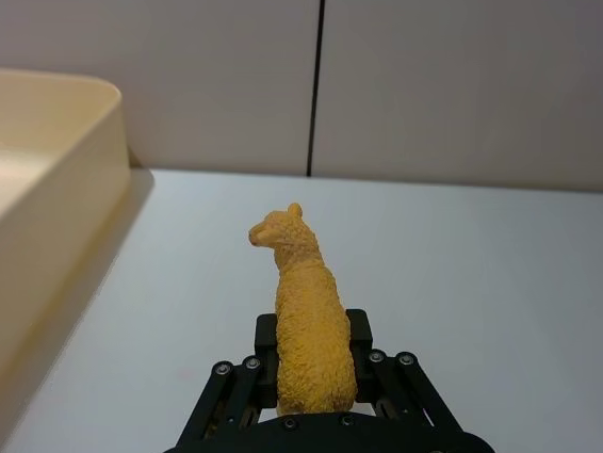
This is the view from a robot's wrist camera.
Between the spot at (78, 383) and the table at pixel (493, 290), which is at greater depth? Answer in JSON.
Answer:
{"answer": "table at pixel (493, 290)"}
